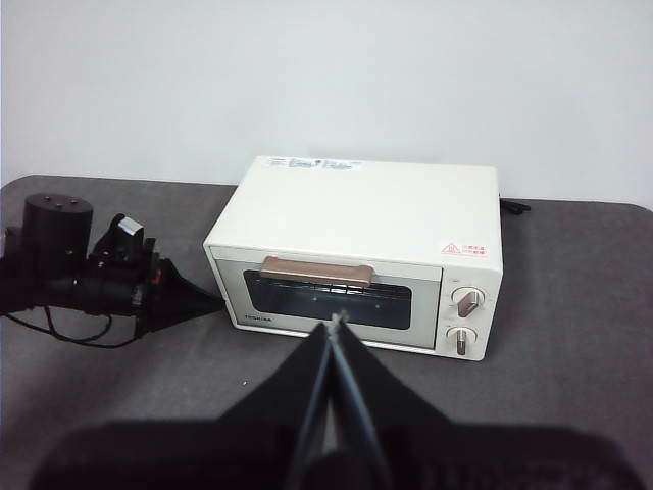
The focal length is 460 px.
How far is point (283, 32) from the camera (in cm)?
75.1
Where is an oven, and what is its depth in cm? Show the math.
Location: (357, 250)
Endpoints: (204, 245), (502, 265)
Apparent size = sqrt((502 - 204)^2 + (265 - 245)^2) = 299 px
Physical size ≈ 35.3 cm
Distance from the camera = focal length * physical size / apparent size = 460 * 35.3 / 299 = 54.3 cm
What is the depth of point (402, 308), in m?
0.59
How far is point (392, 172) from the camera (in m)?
0.65
